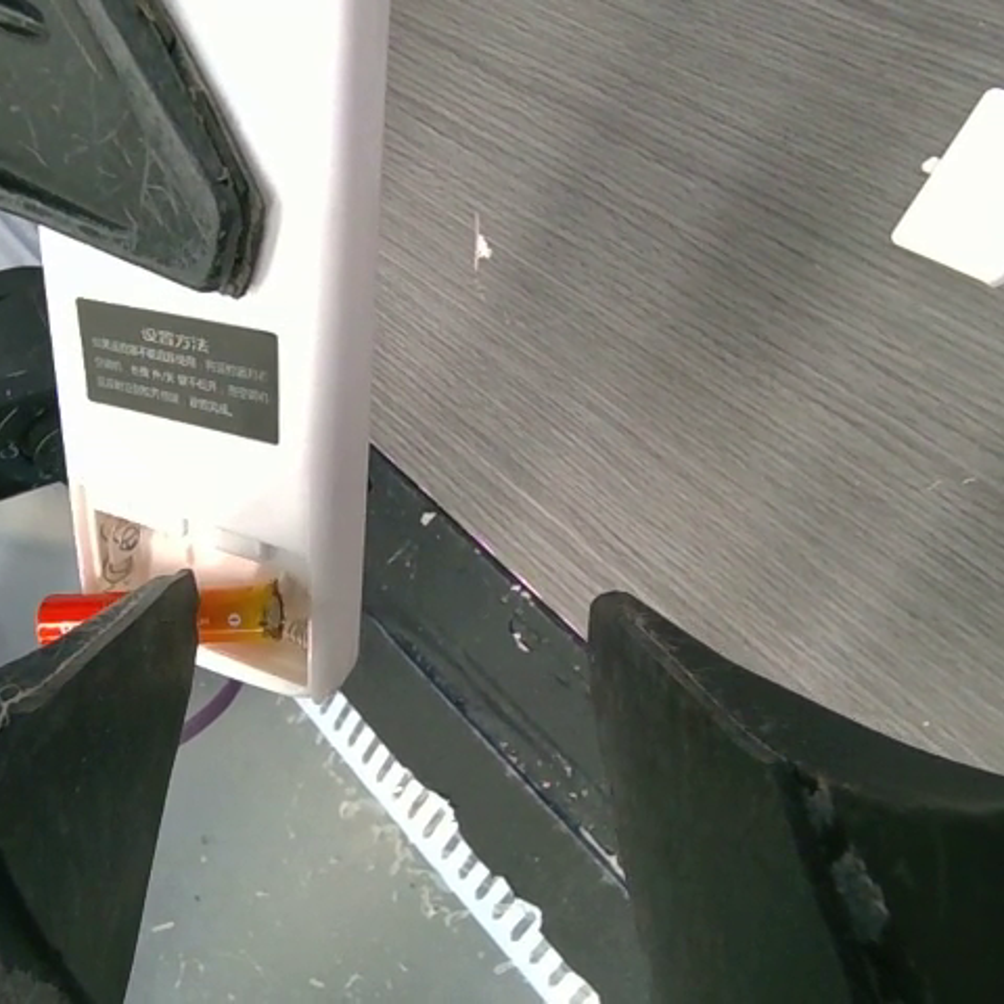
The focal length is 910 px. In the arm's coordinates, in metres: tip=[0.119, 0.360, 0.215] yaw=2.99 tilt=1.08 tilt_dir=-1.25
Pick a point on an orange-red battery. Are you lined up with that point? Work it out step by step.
Orange-red battery: pixel (237, 609)
Where the gripper would land if lowered vertically: (388, 607)
Gap right in the picture: about -0.020 m
Gap up in the picture: about -0.001 m
Picture right, in the arm's axes = (cos(yaw), sin(yaw)) = (cos(2.99), sin(2.99)) = (-0.989, 0.151)
Picture up, in the arm's axes = (-sin(yaw), cos(yaw)) = (-0.151, -0.989)
Move = gap right * picture right + gap up * picture up = -0.020 * (-0.989, 0.151) + (-0.001) * (-0.151, -0.989) = (0.020, -0.002) m
New position = tip + move = (0.119, 0.360) + (0.020, -0.002) = (0.139, 0.358) m
Length of the move = sqrt(0.020^2 + (-0.002)^2) = 0.02010 m
Lined up (within 0.02 m)? 0.02010 >= 0.02, so no
